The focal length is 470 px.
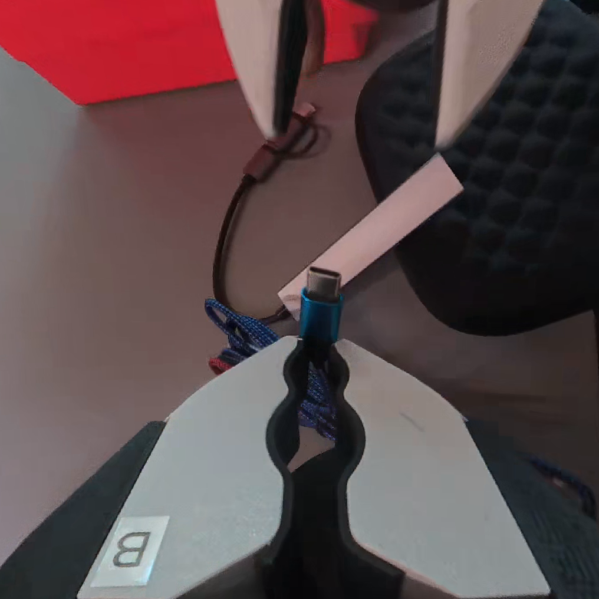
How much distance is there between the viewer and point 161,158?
1.247 feet

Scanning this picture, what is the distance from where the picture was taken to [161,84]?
40.1 cm

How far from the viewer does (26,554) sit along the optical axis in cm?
6.8

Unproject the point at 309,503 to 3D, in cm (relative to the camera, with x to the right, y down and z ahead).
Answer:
(0.5, 9.3, 20.0)

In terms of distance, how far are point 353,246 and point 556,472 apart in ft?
0.455

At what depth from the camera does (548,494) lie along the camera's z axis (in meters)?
0.076

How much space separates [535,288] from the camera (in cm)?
20.3

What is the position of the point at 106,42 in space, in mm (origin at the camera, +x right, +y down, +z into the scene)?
(-131, -170, 370)

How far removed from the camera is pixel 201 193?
1.134ft

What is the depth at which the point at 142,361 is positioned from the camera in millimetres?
303

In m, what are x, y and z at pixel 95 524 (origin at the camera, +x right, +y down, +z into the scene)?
(-0.033, 0.038, 0.074)

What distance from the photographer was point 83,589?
6.2 centimetres

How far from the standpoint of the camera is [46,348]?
347 millimetres
